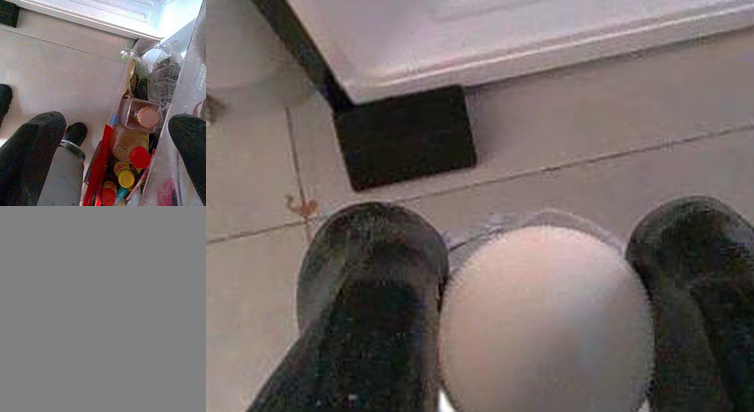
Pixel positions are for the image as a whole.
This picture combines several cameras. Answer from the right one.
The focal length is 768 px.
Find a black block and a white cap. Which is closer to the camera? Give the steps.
Black block: at (407, 134), depth ≈ 62.8 cm
White cap: at (546, 339), depth ≈ 8.9 cm
Compare the depths: 8.9 < 62.8
Closer: white cap
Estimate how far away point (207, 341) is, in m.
0.650
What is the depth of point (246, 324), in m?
0.650
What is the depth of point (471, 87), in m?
0.650
